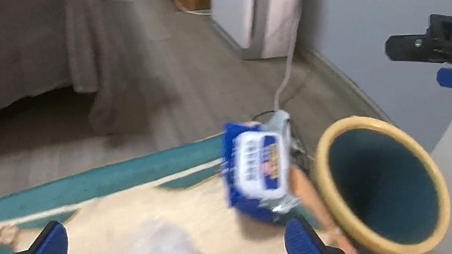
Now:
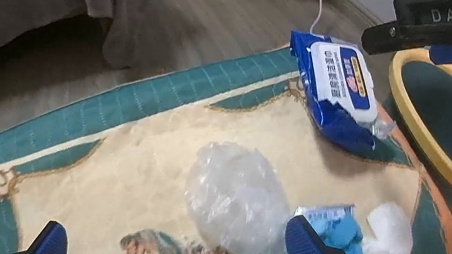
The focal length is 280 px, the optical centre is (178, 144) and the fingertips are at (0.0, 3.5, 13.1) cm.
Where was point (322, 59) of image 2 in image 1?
[243, 149]
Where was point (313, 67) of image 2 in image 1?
[234, 156]
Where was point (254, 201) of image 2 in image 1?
out of view
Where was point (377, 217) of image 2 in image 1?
out of view
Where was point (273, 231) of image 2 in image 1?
out of view
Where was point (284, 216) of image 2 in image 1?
out of view
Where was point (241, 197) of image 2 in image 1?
out of view
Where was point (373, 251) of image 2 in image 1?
out of view
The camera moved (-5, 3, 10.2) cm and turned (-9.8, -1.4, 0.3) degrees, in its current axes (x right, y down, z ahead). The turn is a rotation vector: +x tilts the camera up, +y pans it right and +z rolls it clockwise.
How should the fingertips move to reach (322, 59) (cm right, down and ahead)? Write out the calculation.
In image 1: (243, 149)
Lens distortion: too large to triangulate
Depth by eye ≈ 24.5 cm
Right of the camera ≈ 14.5 cm
Down from the camera ≈ -8.6 cm
From the fingertips = (right, down, depth) - fingertips = (14.5, -8.6, 24.5) - (0.0, 3.5, 13.1) = (14.5, -12.1, 11.4) cm
If I closed now, would that point be between the fingertips? no
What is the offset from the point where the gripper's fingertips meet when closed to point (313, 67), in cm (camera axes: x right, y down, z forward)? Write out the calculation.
In image 1: (234, 156)
Lens distortion: too large to triangulate
Depth by eye ≈ 24.3 cm
Right of the camera ≈ 13.2 cm
Down from the camera ≈ -7.5 cm
From the fingertips = (right, down, depth) - fingertips = (13.2, -7.5, 24.3) - (0.0, 3.5, 13.1) = (13.2, -11.0, 11.2) cm
If I closed now, would that point be between the fingertips? no
